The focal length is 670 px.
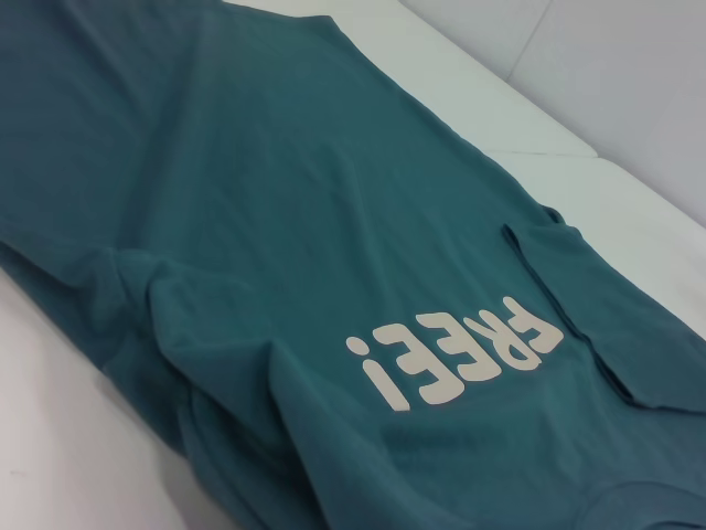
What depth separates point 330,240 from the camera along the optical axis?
1.385ft

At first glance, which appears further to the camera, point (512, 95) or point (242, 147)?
point (512, 95)

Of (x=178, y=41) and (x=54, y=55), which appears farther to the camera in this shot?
(x=178, y=41)

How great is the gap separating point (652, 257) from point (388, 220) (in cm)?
32.0

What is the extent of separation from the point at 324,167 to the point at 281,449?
0.953 feet

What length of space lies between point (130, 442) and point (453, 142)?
1.620ft

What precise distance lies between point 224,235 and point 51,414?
6.06 inches

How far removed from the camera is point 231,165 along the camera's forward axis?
443mm

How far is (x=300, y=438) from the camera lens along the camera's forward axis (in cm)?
24.0

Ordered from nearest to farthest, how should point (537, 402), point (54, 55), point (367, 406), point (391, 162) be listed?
point (367, 406) → point (537, 402) → point (54, 55) → point (391, 162)

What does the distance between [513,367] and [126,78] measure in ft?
1.071

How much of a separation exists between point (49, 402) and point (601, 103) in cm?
84.7

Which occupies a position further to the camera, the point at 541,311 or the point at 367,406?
the point at 541,311

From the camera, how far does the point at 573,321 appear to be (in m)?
0.467

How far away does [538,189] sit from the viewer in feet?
2.228

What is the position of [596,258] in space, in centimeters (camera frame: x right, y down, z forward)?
(21.0, -0.8, 56.7)

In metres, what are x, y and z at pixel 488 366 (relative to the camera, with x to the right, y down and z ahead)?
(0.081, 0.055, 0.384)

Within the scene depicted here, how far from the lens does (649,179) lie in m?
0.874

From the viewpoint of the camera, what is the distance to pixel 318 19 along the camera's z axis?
31.56 inches

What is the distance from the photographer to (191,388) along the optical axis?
0.264 meters

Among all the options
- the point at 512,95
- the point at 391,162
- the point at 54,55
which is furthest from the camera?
the point at 512,95

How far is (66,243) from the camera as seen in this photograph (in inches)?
12.17

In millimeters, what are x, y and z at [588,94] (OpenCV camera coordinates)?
(330, -238, 923)
